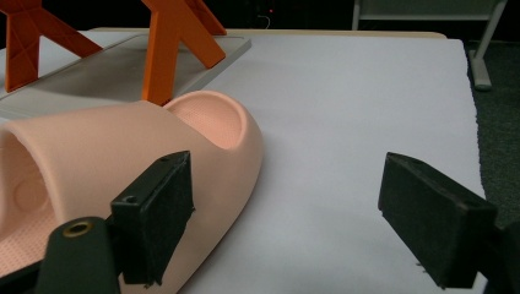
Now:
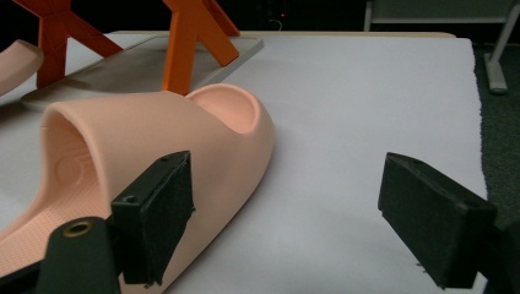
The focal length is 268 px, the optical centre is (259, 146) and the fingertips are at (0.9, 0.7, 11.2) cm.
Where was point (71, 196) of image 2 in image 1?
[35, 223]
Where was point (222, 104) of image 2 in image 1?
[207, 113]
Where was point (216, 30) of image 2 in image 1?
[200, 29]
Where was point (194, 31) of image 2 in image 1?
[176, 32]
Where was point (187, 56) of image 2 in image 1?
[168, 60]
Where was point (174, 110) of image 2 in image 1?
[151, 124]
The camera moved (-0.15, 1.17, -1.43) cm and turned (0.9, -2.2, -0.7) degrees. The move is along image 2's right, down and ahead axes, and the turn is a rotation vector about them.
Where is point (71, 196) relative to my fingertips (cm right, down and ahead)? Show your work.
In image 1: (35, 223)
Lens distortion: small
Without the rotation = (35, 223) rotated by (-0.9, 2.2, 0.7) degrees = (50, 223)
Parallax in y = 223 - 196 = 27 px
Pixels from centre = 223 - 146 = 77 px
Depth = (focal length * move down - pixels from centre * move ahead) / parallax = (268 * 1.17 - 77 * (-1.43)) / 27 = (313.56 - (-110.11)) / 27 = 423.67 / 27 = 15.7 cm
Right of the camera ≈ -11.2 cm
Down from the camera ≈ 3.0 cm
From the fingertips = (right, down, depth) - fingertips = (-11.2, 3.0, 15.7) - (0.9, 0.7, 11.2) = (-12.1, 2.3, 4.5) cm
Would the fingertips close on that exact spot? no
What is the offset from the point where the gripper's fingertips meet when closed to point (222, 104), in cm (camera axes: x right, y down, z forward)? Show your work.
In image 1: (207, 113)
Lens distortion: small
Without the rotation = (207, 113) rotated by (-0.9, 2.2, 0.7) degrees = (218, 117)
Parallax in y = 117 - 104 = 13 px
Pixels from centre = 117 - 146 = -29 px
Depth = (focal length * move down - pixels from centre * move ahead) / parallax = (268 * 1.17 - (-29) * (-1.43)) / 13 = (313.56 - 41.47) / 13 = 272.09 / 13 = 20.9 cm
Right of the camera = (x - centre x) * depth / focal length = (222 - 259) * 20.9 / 268 = -2.9 cm
Down from the camera = (y - centre y) * depth / focal length = (104 - 146) * 20.9 / 268 = -3.3 cm
From the fingertips = (right, down, depth) - fingertips = (-2.9, -3.3, 20.9) - (0.9, 0.7, 11.2) = (-3.8, -4.0, 9.7) cm
Would the fingertips close on that exact spot? no
